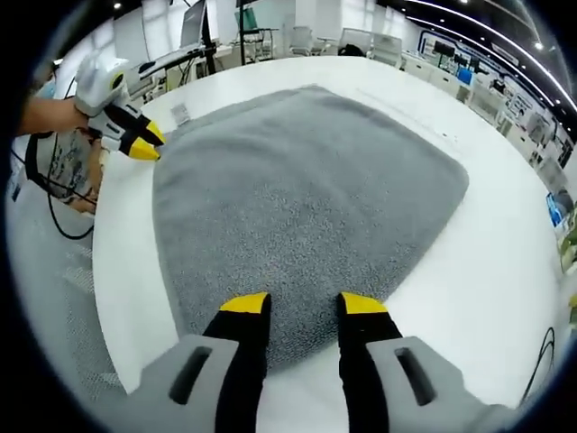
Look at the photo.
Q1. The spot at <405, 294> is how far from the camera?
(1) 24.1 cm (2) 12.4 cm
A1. 2

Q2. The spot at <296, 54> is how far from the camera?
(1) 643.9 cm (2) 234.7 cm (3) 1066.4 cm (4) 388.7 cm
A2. 2

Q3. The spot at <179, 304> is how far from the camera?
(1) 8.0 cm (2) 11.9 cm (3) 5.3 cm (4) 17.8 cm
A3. 2

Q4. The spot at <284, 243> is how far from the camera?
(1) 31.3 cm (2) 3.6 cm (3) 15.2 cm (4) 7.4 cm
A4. 3

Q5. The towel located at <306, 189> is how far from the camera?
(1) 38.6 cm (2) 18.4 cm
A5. 2

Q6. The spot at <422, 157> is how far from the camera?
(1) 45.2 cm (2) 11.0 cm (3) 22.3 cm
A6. 3

